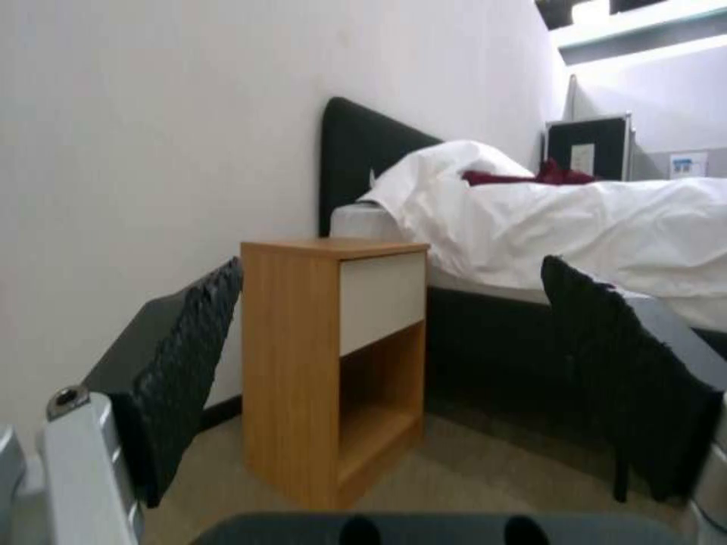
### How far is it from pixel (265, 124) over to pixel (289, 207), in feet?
0.7 ft

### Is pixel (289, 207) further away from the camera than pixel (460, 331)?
Yes

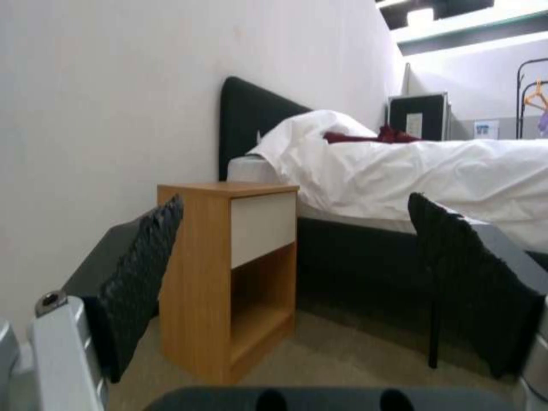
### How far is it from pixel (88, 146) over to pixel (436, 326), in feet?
4.0 ft

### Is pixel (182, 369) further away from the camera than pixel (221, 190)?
Yes

